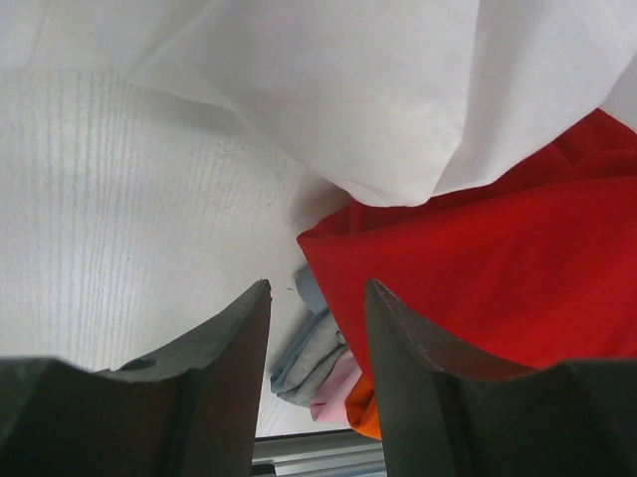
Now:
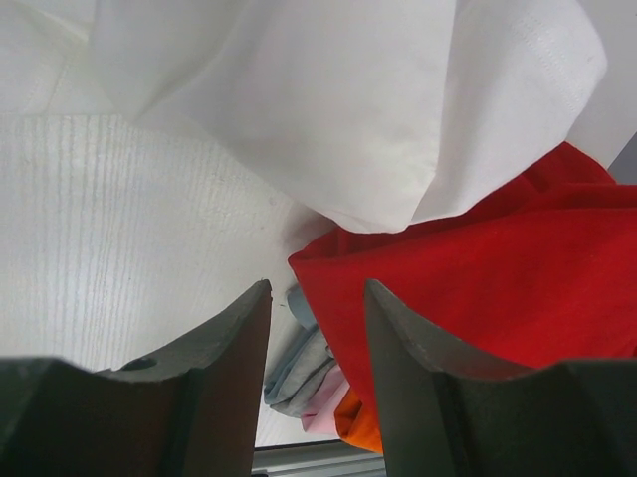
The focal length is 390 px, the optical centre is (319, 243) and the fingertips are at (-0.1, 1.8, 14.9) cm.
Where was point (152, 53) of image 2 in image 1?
out of view
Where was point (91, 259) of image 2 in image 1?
[86, 237]
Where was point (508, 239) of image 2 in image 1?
[539, 212]
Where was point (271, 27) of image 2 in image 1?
out of view
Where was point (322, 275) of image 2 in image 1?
[334, 255]
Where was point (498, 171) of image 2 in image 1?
[531, 135]
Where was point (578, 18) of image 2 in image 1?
out of view
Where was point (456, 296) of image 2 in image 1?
[481, 275]
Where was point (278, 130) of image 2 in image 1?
[289, 85]
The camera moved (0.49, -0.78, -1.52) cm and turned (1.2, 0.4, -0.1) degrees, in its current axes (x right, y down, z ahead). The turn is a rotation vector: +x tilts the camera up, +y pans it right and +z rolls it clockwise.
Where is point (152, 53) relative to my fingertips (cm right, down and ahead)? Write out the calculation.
In image 1: out of view, so can't triangulate
Depth by eye ≈ 15.5 cm
Right of the camera ≈ -6.7 cm
Down from the camera ≈ -7.7 cm
Offset = (right, down, depth) - fingertips = (-6.7, -7.7, 15.5) - (-0.1, 1.8, 14.9) = (-6.6, -9.5, 0.6) cm
Is that point where the fingertips would close? no
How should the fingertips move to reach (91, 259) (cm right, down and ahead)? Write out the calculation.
In image 1: (86, 237)
Lens distortion: small
Without the rotation = (86, 237) rotated by (-1.2, -0.4, 0.1) degrees = (82, 245)
Parallax in y = 245 - 259 = -14 px
Pixels from centre = 245 - 243 = 2 px
Depth = (focal length × move down - pixels from centre × move ahead) / parallax = (390 × (-0.78) - 2 × (-1.52)) / (-14) = (-304.2 - (-3.04)) / (-14) = -301.16 / (-14) = 21.5 cm
Right of the camera = (x - centre x) × depth / focal length = (91 - 319) × 21.5 / 390 = -12.6 cm
Down from the camera = (y - centre y) × depth / focal length = (259 - 243) × 21.5 / 390 = 0.9 cm
Offset = (right, down, depth) - fingertips = (-12.6, 0.9, 21.5) - (-0.1, 1.8, 14.9) = (-12.5, -0.9, 6.6) cm
Is that point where the fingertips would close? no
